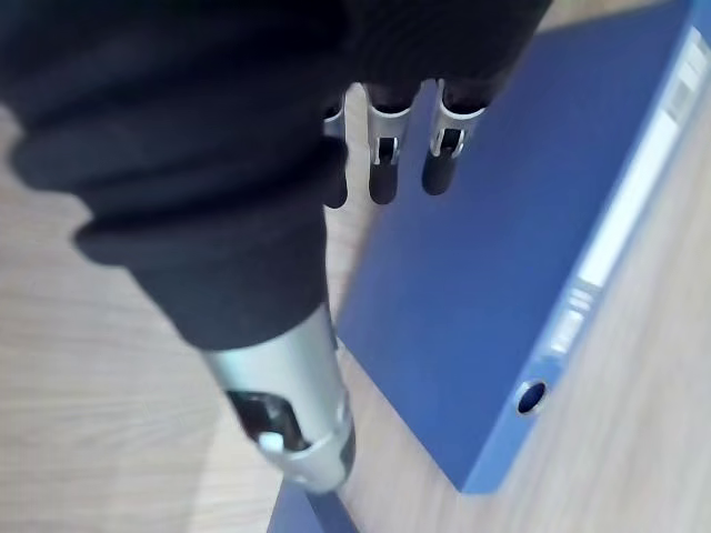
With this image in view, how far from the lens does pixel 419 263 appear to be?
1.005ft

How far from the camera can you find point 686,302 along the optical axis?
0.558ft

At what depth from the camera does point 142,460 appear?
14.00 inches

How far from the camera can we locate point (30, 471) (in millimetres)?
313

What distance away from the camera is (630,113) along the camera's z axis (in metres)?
0.18

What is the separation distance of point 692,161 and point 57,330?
1.550 ft

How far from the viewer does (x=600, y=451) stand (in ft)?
0.62

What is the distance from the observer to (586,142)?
19.8 centimetres

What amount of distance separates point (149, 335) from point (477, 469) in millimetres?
309

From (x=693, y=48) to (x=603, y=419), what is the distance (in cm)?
20.4

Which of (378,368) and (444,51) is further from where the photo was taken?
(378,368)

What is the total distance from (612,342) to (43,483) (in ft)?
1.61

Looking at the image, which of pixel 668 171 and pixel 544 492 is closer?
pixel 668 171

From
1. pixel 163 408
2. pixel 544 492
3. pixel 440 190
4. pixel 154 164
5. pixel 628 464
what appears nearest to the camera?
pixel 154 164

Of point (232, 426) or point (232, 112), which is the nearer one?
point (232, 112)

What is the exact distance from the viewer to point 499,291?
0.754ft

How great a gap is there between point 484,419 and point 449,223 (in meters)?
0.15

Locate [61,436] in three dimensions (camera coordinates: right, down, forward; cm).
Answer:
(-27.1, 15.1, 31.8)

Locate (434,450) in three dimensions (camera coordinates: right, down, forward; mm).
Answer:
(65, 125, 245)

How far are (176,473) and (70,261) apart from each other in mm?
251

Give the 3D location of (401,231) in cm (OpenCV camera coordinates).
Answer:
(5.6, -4.8, 33.8)

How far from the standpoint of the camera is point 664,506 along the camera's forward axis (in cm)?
16.1

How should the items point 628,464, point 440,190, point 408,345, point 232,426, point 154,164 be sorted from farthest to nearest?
1. point 232,426
2. point 408,345
3. point 628,464
4. point 440,190
5. point 154,164
